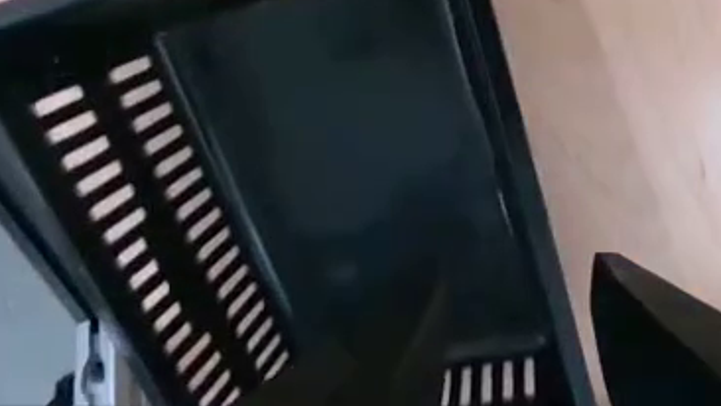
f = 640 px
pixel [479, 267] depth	20 centimetres
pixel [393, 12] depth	17 centimetres
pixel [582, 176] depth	18 centimetres
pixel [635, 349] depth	8 centimetres
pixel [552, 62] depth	17 centimetres
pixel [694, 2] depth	15 centimetres
